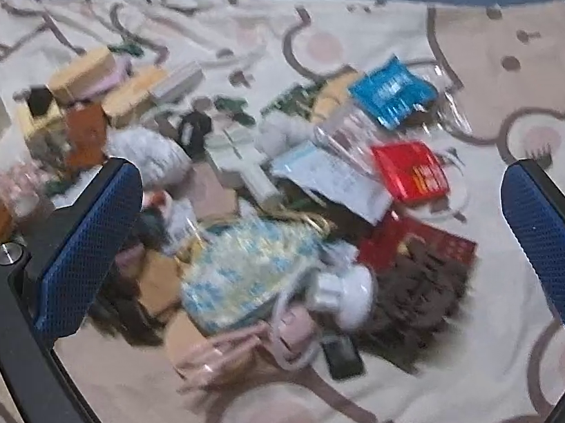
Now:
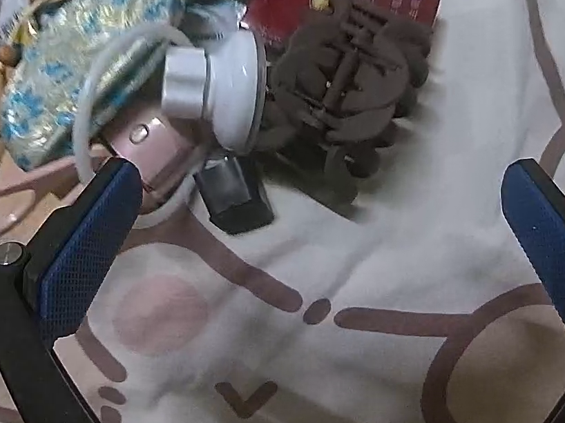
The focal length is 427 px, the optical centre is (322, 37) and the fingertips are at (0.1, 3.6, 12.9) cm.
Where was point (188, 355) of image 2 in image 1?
out of view
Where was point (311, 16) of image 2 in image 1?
[399, 259]
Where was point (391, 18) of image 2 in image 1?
[447, 261]
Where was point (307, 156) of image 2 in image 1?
[390, 337]
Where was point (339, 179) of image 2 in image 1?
[411, 348]
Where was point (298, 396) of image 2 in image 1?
out of view
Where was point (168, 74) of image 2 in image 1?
[320, 289]
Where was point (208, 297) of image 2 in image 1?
[317, 416]
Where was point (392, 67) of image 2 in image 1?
[445, 289]
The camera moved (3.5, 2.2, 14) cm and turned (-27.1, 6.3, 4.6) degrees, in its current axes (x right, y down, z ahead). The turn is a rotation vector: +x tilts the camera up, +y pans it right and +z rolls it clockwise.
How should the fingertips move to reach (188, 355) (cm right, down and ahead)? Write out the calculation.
Match in image 1: out of view, so can't triangulate
Depth ≈ 15.6 cm
Right of the camera ≈ -6.5 cm
Down from the camera ≈ 15.4 cm
Offset = (right, down, depth) - fingertips = (-6.5, 15.4, 15.6) - (0.1, 3.6, 12.9) = (-6.6, 11.8, 2.7) cm
Between the fingers? no
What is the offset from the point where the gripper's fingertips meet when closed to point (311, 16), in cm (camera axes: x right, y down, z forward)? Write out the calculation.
Match in image 1: (399, 259)
Lens distortion: too large to triangulate
Depth ≈ 16.7 cm
Right of the camera = (x - centre x) · depth / focal length = (311 - 322) · 16.7 / 427 = -0.4 cm
Down from the camera = (y - centre y) · depth / focal length = (16 - 37) · 16.7 / 427 = -0.8 cm
Offset = (right, down, depth) - fingertips = (-0.4, -0.8, 16.7) - (0.1, 3.6, 12.9) = (-0.5, -4.4, 3.8) cm
Between the fingers? no
